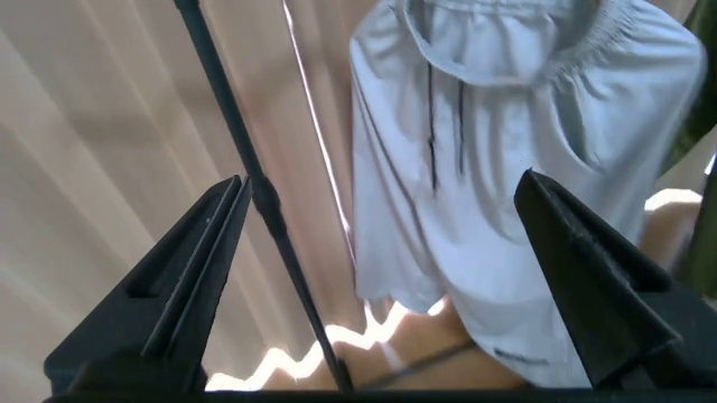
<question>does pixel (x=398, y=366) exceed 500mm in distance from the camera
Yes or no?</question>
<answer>yes</answer>
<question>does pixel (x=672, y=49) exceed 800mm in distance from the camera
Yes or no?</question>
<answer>no</answer>
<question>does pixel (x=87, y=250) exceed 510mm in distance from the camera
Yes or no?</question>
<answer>yes</answer>
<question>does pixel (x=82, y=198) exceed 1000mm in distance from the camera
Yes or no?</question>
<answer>no</answer>
